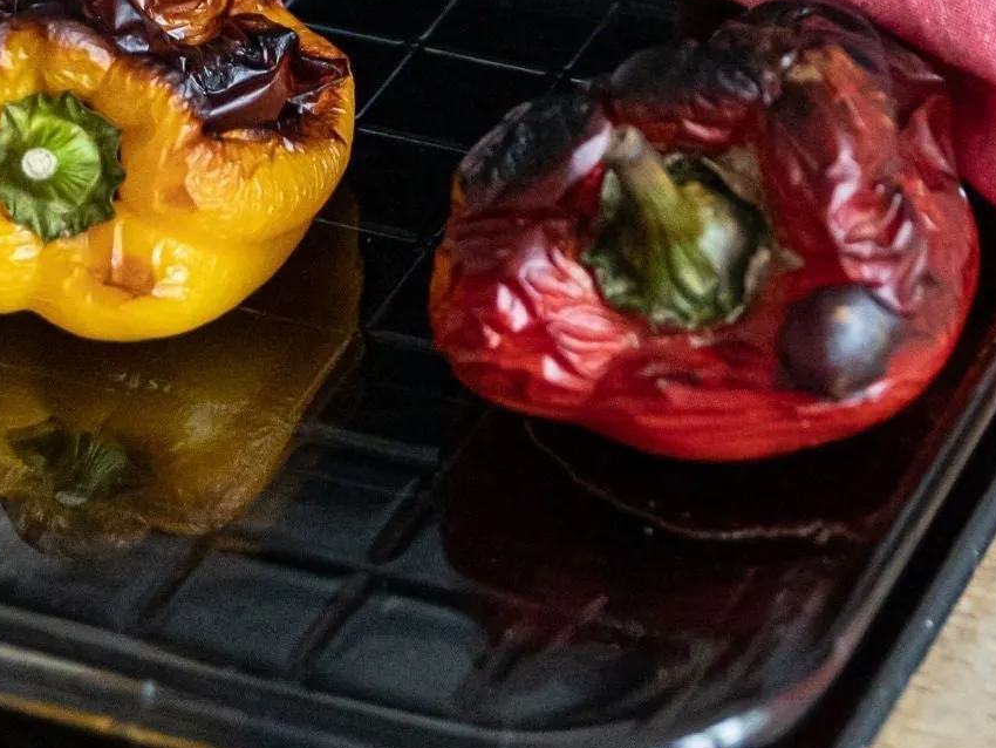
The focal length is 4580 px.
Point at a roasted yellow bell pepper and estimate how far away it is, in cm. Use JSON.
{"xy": [117, 143], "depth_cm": 76.0}
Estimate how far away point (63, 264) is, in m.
0.756
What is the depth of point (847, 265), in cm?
71.4
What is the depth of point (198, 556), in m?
0.718
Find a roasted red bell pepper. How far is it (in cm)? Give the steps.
Pixel: (715, 240)
Opposite edges: (437, 324), (954, 174)
Span in the image = sqrt((954 - 437)**2 + (324 - 174)**2) = 538 px
Actual span ~ 8.5 cm
Depth = focal length * actual span / span in the image = 4580 * 8.5 / 538 = 72.4 cm
